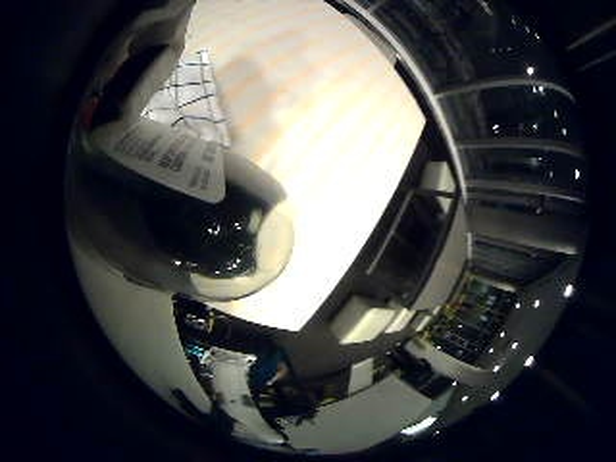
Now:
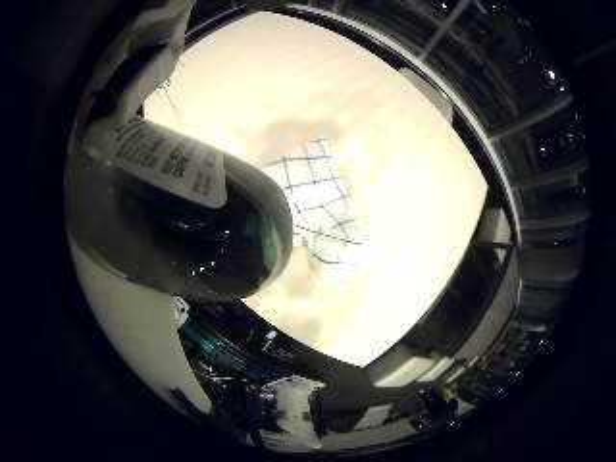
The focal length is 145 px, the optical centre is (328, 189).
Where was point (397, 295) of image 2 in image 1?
[306, 235]
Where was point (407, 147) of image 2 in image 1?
[312, 58]
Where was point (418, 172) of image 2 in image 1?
[325, 83]
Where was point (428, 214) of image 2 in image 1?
[339, 132]
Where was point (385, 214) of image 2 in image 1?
[274, 126]
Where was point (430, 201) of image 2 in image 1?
[341, 117]
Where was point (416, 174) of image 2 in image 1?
[322, 85]
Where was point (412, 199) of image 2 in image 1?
[315, 111]
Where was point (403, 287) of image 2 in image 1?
[312, 225]
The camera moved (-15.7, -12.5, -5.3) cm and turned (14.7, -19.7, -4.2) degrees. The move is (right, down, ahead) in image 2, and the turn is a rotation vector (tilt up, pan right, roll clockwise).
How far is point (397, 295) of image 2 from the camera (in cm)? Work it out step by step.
Same point in image 1: (306, 235)
Lens distortion: too large to triangulate
Depth by eye ≈ 33.9 cm
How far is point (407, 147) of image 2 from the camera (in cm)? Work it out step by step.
Same point in image 1: (312, 58)
Lens distortion: too large to triangulate
Depth by eye ≈ 42.9 cm
